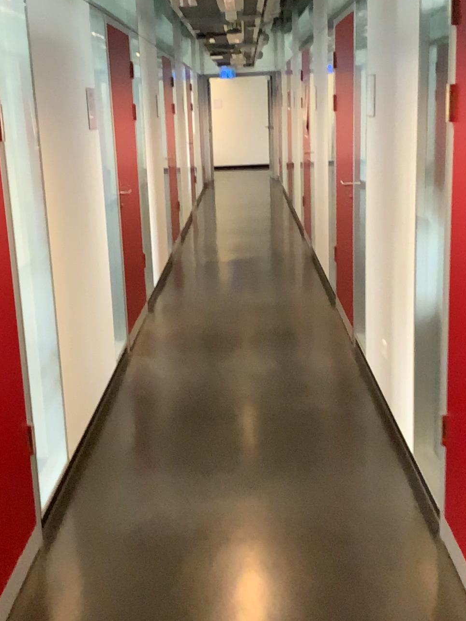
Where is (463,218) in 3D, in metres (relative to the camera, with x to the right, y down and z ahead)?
(0.70, -0.28, 2.35)

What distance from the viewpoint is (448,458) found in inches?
108

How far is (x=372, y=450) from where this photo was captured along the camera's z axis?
3.62 meters

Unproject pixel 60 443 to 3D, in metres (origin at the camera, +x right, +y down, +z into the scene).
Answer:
(-0.75, 0.58, 3.36)

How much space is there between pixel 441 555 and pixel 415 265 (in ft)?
3.64

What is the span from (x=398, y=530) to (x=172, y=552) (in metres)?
0.85

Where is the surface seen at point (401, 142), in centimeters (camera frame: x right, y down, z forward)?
(72, -72, 329)

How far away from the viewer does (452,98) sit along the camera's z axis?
2419mm

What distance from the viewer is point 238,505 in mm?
3183

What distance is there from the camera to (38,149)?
3.15 meters

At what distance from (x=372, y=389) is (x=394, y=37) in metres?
1.97

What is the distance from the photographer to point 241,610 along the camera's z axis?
253 centimetres

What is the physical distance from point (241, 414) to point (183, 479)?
2.41 feet

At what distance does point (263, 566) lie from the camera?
9.05 feet

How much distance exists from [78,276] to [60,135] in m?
0.66

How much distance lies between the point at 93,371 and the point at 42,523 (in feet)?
3.78

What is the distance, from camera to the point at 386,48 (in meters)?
3.36

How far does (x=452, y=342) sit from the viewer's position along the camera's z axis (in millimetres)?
2629
